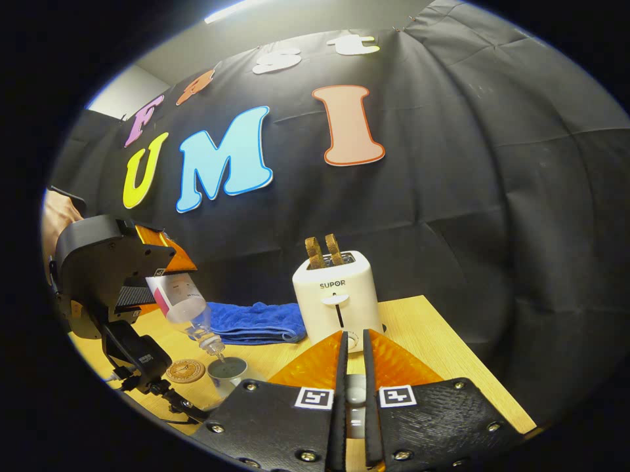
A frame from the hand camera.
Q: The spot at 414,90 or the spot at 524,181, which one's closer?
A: The spot at 524,181.
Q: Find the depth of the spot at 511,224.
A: 28.9 centimetres.
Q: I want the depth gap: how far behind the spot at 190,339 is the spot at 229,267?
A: 16.8 centimetres.
